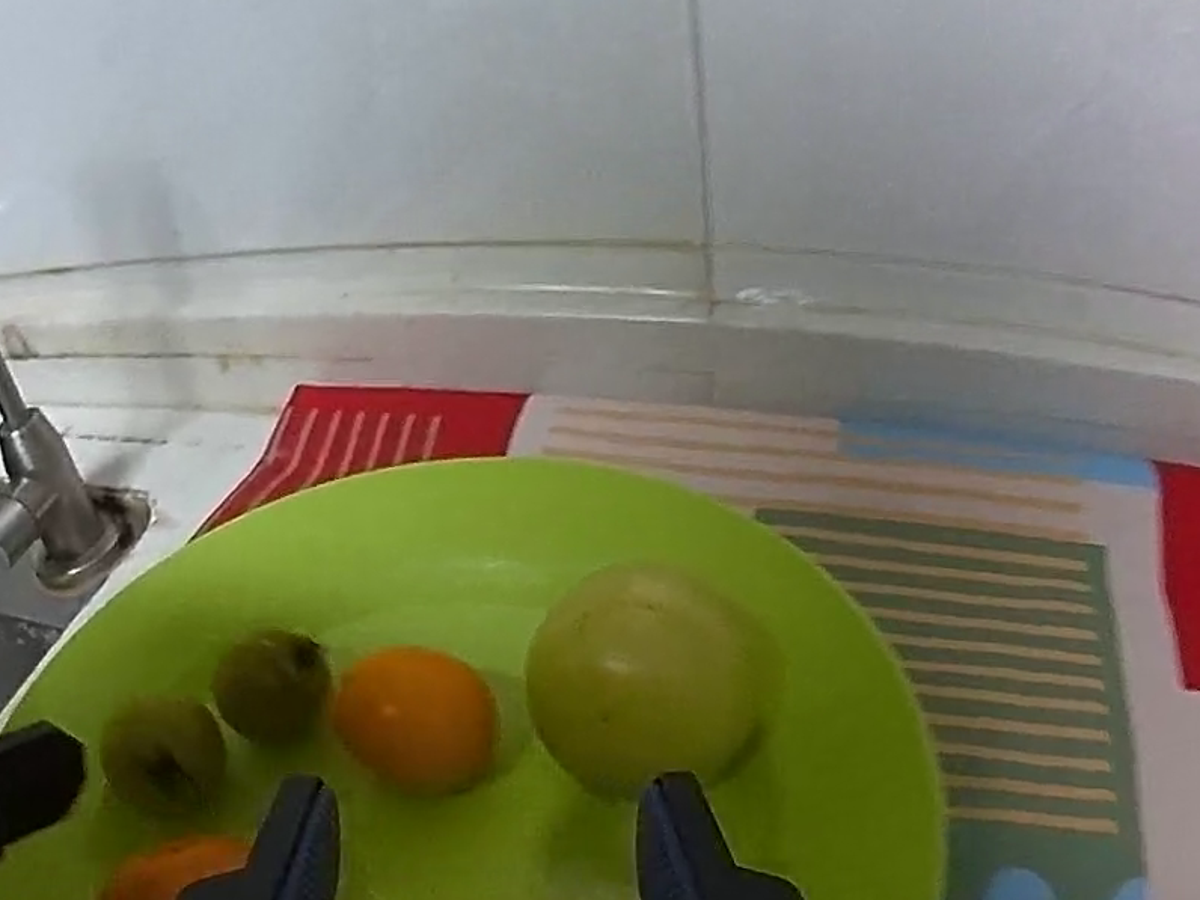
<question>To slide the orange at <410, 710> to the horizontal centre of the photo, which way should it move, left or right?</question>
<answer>Right.</answer>
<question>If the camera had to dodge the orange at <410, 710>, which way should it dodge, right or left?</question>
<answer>Right.</answer>
